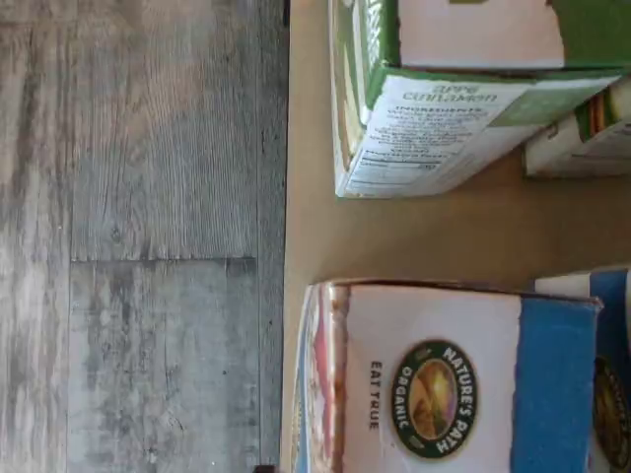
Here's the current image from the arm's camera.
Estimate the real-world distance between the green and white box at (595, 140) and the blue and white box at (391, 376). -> About 18.0 cm.
